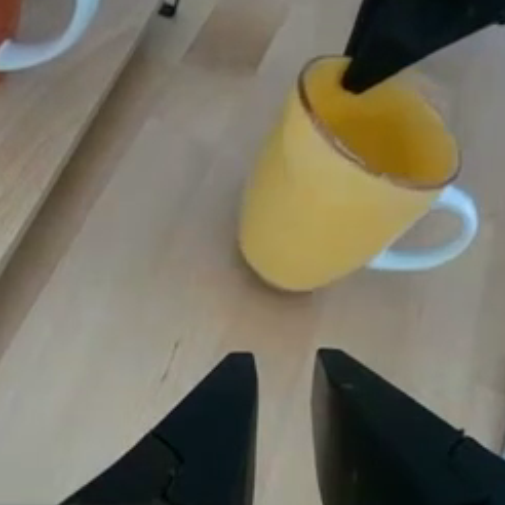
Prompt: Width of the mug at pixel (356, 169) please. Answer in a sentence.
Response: It measures about 9.9 cm.

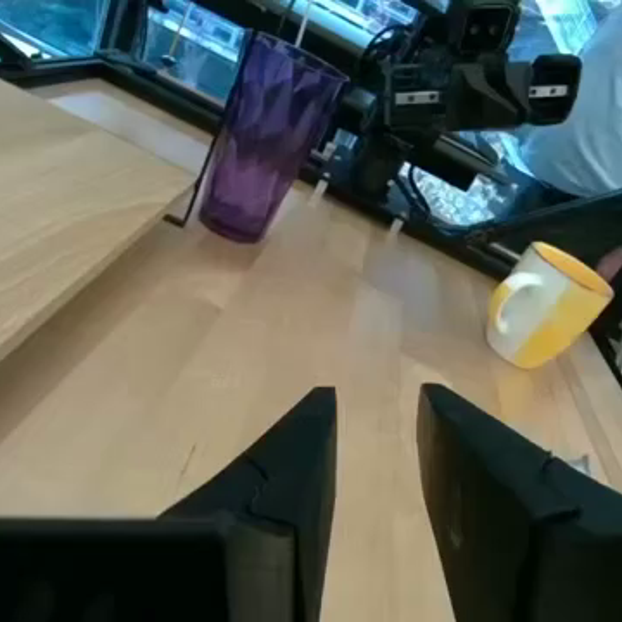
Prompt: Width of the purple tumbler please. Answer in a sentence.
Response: It measures about 6.9 cm.

